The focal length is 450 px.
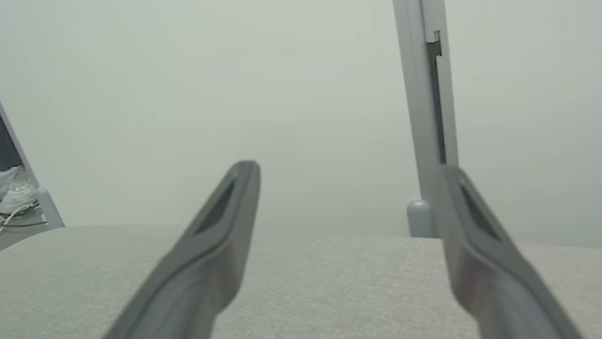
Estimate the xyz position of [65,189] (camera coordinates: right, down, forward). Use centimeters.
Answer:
(-58.2, 4.8, 118.1)

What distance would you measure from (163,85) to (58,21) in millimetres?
265

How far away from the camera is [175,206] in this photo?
99.8 cm

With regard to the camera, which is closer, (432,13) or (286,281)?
(286,281)

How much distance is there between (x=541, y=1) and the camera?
1.624 ft

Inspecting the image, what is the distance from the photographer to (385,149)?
68.6cm

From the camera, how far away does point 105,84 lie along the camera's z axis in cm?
93.0

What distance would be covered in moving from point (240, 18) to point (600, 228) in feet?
2.02

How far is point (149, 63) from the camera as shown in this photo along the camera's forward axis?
0.84m

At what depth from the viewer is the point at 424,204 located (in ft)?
2.23

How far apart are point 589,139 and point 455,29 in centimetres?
22.5

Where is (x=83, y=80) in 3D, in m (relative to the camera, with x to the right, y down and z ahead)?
(-0.441, -0.183, 0.958)

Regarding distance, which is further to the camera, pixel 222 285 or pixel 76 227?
pixel 76 227

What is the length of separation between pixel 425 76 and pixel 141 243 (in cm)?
42.1

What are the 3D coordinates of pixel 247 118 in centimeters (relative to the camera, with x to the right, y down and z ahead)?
(-9.3, -9.1, 79.2)

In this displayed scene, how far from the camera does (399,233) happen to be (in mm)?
746

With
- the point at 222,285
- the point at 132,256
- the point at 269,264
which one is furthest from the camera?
the point at 132,256

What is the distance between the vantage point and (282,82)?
0.72 metres

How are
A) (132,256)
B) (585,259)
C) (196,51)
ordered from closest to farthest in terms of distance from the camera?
(585,259) → (132,256) → (196,51)

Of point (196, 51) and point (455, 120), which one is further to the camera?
point (196, 51)

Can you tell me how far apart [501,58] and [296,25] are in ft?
0.98

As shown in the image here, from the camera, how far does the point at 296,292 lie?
1.203 ft

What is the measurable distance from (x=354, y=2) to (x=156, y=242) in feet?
1.31
